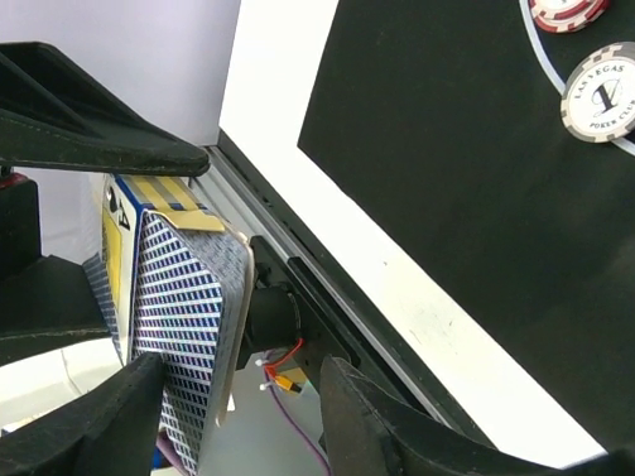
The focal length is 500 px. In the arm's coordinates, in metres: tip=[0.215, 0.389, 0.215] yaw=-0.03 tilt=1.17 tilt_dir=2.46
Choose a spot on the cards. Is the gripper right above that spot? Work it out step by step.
Cards: pixel (189, 316)
Spot straight below the gripper: (620, 286)
Gap right in the picture ~ 0.009 m (measured in the arm's xy plane; from this camera angle, the point appears left of the landing spot)
Gap up in the picture ~ 0.020 m (measured in the arm's xy plane; from this camera angle, the point appears below the landing spot)
Picture right, in the arm's axes = (cos(yaw), sin(yaw)) = (cos(-0.03), sin(-0.03)) = (1.000, -0.030)
Picture up, in the arm's axes = (-sin(yaw), cos(yaw)) = (0.030, 1.000)
Move = gap right * picture right + gap up * picture up = 0.009 * (1.000, -0.030) + 0.020 * (0.030, 1.000) = (0.010, 0.020) m
Goal = tip + move = (0.215, 0.389) + (0.010, 0.020) = (0.225, 0.409) m
Length of the move = sqrt(0.010**2 + 0.020**2) = 0.022 m
Lined up (within 0.02 m)? 0.022 >= 0.02, so no
